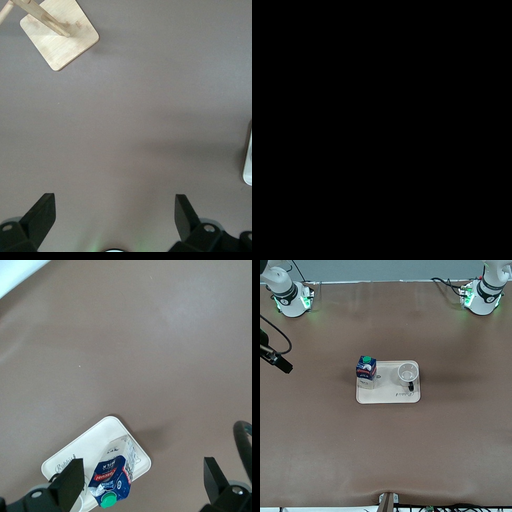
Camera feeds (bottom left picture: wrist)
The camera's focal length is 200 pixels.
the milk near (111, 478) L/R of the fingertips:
left
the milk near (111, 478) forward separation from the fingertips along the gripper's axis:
236mm
